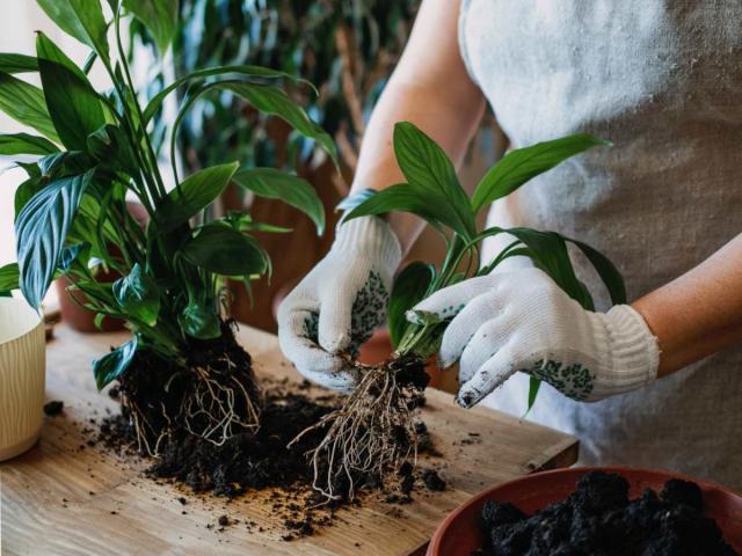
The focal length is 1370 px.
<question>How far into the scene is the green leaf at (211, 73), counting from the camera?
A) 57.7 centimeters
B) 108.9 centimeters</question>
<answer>B) 108.9 centimeters</answer>
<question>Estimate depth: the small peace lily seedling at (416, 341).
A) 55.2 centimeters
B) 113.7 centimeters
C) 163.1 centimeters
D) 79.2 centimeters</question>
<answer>B) 113.7 centimeters</answer>
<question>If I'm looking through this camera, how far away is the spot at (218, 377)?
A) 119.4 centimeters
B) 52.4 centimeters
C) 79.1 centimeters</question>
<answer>A) 119.4 centimeters</answer>
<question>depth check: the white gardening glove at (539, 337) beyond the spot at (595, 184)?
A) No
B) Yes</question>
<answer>A) No</answer>
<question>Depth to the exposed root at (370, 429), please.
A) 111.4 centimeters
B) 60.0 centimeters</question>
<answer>A) 111.4 centimeters</answer>
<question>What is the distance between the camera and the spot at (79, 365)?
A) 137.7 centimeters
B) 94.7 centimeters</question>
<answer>A) 137.7 centimeters</answer>
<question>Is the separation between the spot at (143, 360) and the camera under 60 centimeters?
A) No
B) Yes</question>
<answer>A) No</answer>
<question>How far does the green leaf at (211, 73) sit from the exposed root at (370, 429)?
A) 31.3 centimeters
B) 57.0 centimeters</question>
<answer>A) 31.3 centimeters</answer>
